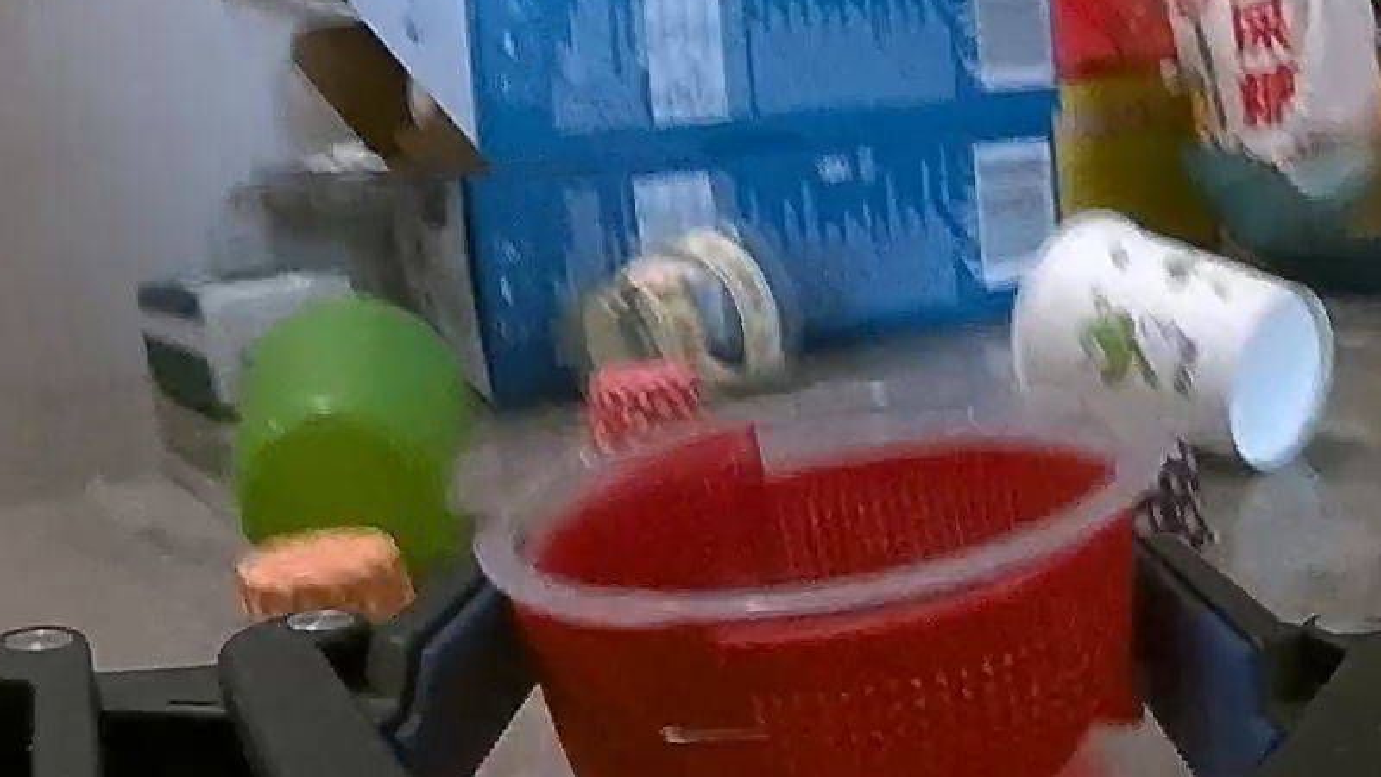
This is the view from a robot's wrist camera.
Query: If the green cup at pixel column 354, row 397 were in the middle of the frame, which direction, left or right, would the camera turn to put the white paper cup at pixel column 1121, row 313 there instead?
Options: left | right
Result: right
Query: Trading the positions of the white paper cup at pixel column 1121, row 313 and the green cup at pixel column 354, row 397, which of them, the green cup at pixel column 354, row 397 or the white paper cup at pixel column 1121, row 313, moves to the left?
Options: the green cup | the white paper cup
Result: the white paper cup
